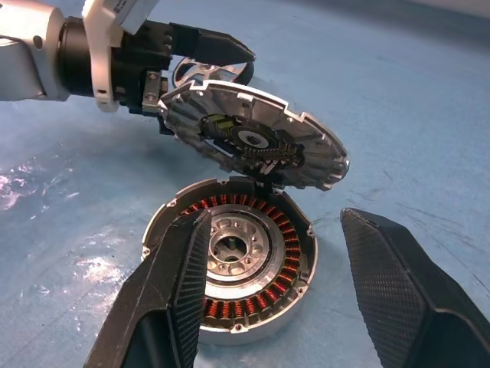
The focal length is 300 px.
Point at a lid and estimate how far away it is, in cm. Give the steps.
Pixel: (239, 126)
Edges: (159, 103), (348, 165)
Size in pixels = √((348 - 159)² + (165 - 103)²) = 199 px
Physical size ≈ 9.4 cm
Distance = focal length × physical size / size in pixels = 300 × 9.4 / 199 = 14.2 cm
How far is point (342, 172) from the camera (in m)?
0.143
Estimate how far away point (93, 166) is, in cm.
24.5
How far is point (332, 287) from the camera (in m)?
0.189
